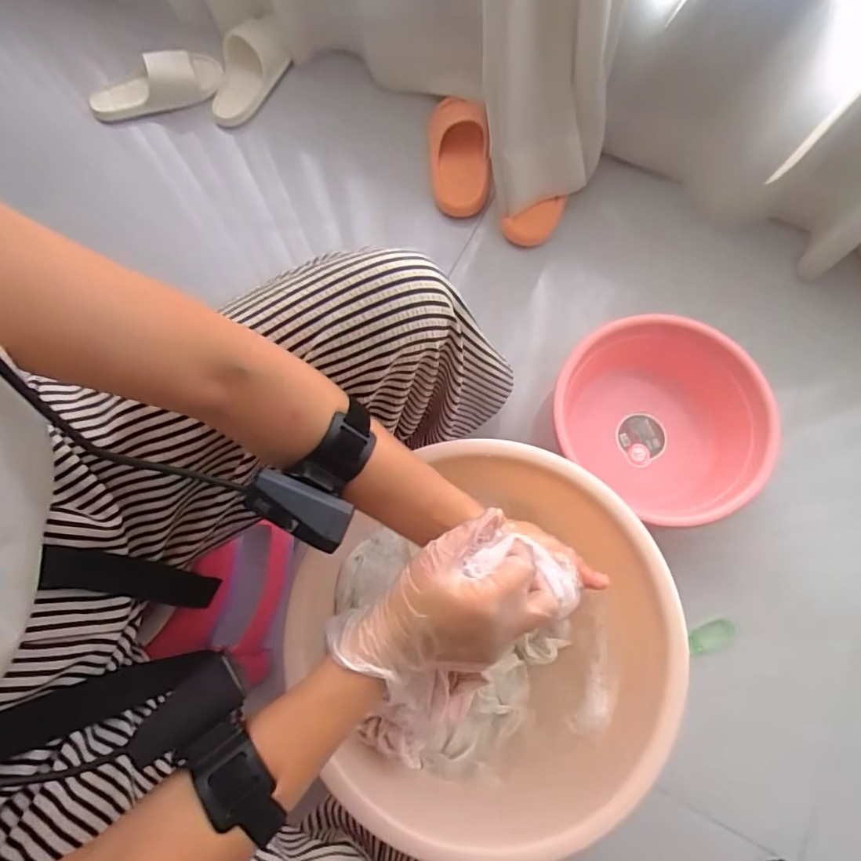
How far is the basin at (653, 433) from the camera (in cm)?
80.1
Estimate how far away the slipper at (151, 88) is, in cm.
101.2
